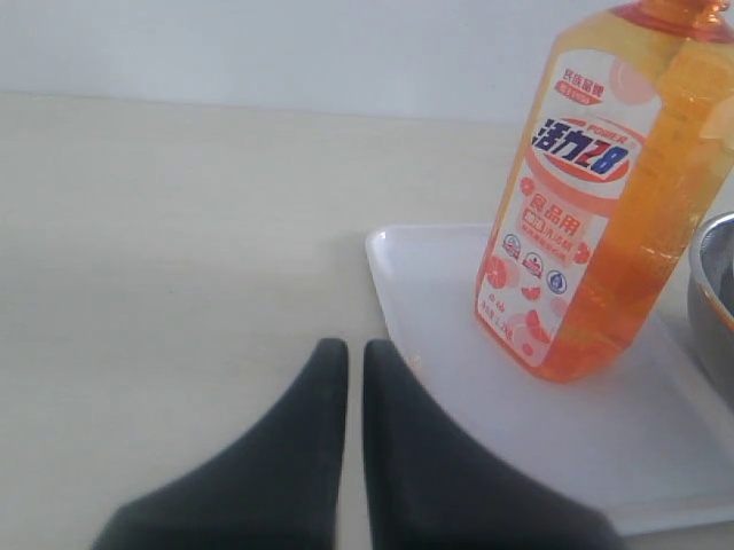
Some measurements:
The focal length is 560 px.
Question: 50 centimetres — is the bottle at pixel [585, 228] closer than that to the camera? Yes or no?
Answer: Yes

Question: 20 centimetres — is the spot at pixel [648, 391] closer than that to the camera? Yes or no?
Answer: No

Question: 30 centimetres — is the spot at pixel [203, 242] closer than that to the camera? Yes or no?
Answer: No

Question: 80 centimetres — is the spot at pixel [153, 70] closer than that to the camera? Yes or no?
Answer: Yes

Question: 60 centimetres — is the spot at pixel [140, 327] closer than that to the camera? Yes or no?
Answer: Yes

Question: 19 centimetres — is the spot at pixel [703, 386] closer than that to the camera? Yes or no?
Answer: No

